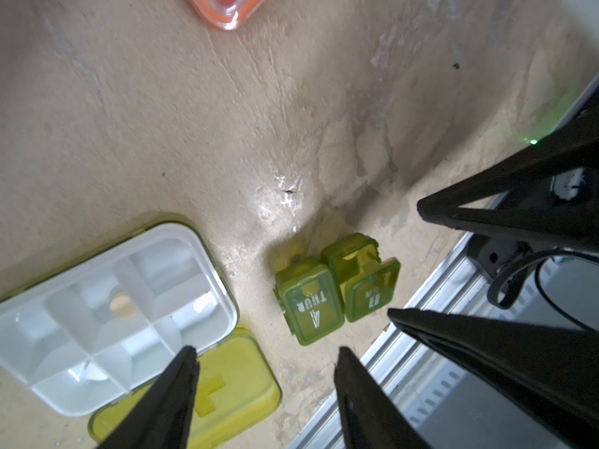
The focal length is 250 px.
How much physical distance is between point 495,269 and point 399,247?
9.6 cm

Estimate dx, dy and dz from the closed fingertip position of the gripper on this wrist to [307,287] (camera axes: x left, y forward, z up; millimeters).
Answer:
(-15, 38, 18)

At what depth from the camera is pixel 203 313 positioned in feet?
0.420

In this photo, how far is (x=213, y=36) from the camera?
0.096 meters

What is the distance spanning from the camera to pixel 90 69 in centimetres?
8.2

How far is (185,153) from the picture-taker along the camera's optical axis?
10.4 centimetres

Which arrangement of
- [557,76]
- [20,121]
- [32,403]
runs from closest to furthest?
[20,121] < [32,403] < [557,76]

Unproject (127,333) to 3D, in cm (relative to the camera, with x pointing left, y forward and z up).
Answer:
(8.5, 11.5, -5.0)

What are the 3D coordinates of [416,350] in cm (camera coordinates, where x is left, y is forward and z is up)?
(-9.5, 22.4, -9.7)

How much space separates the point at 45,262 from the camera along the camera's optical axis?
9.4cm

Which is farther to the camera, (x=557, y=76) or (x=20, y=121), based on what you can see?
(x=557, y=76)

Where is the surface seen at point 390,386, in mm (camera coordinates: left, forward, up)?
(-75, 227, -128)

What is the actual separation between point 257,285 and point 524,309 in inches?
10.41

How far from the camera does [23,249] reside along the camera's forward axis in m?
0.089

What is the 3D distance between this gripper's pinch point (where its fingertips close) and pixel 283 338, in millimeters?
71

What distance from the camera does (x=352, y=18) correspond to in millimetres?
117

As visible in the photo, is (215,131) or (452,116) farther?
(452,116)

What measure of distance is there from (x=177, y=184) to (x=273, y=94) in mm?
58

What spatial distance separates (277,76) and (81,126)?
0.269 ft

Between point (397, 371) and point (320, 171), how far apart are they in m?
0.180

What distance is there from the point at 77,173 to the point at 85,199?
0.033ft

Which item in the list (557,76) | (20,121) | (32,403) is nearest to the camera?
(20,121)

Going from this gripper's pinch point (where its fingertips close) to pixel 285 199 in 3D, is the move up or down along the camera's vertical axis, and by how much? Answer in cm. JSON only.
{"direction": "up", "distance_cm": 6.1}

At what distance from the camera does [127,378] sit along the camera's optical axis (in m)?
0.124

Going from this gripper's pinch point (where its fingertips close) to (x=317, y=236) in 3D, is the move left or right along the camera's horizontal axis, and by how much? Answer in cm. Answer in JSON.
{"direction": "right", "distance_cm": 2.1}

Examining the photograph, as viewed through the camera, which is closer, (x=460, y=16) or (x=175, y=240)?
(x=175, y=240)

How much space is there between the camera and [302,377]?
0.597 feet
